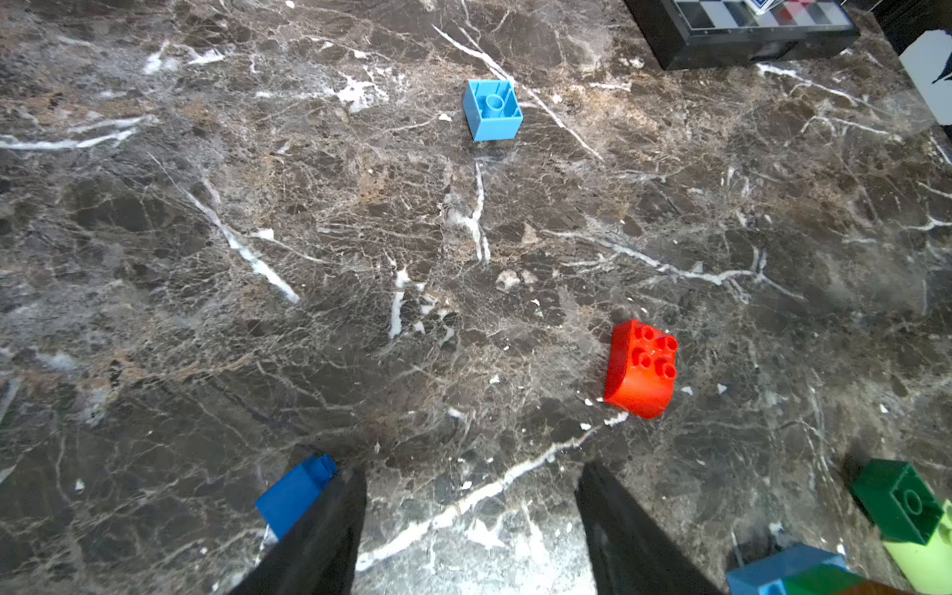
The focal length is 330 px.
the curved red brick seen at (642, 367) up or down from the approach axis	Down.
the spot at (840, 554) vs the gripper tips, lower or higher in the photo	Lower.
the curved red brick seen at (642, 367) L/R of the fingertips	Right.
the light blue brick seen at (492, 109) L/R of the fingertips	Right.
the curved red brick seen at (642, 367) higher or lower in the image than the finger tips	Higher.
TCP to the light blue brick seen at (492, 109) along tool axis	19.2 centimetres.
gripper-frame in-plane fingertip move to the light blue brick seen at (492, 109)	Right by 1.7 centimetres and up by 8.7 centimetres.
